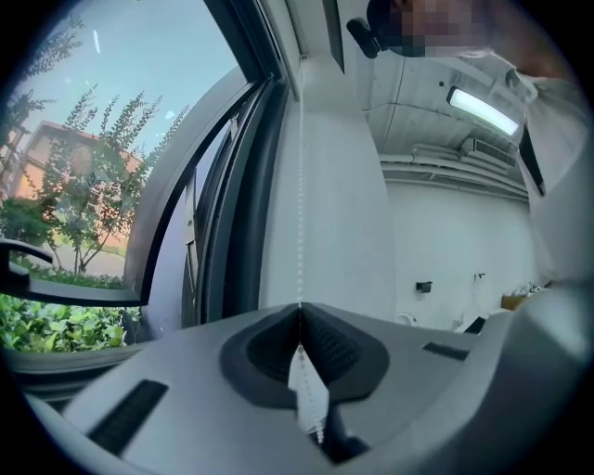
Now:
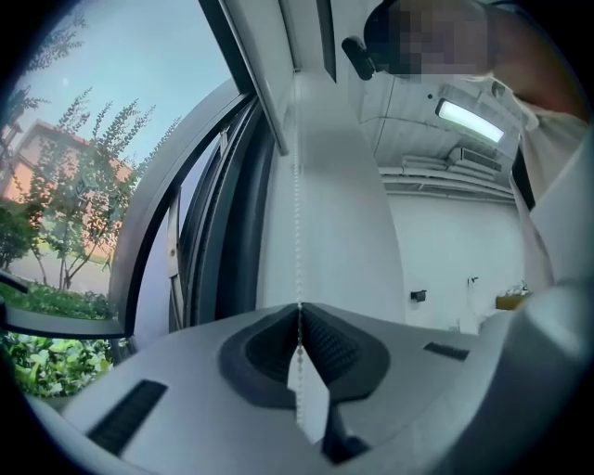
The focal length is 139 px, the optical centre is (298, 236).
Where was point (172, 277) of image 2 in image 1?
[188, 244]
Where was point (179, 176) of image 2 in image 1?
[193, 161]
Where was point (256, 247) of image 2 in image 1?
[263, 218]
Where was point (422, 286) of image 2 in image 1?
[428, 277]
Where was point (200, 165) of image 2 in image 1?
[212, 149]
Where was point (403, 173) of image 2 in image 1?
[413, 161]
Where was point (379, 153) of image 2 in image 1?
[389, 140]
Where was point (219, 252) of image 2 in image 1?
[231, 220]
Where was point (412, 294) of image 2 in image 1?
[417, 284]
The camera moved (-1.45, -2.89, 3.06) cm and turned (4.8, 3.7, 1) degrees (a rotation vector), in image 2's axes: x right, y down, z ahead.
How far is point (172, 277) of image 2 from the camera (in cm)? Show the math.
Match in image 1: (188, 244)
Lens distortion: too large to triangulate
Depth by eye ≈ 17.7 cm
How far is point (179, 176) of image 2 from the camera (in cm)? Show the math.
Match in image 1: (193, 161)
Lens distortion: too large to triangulate
Depth by eye ≈ 23.7 cm
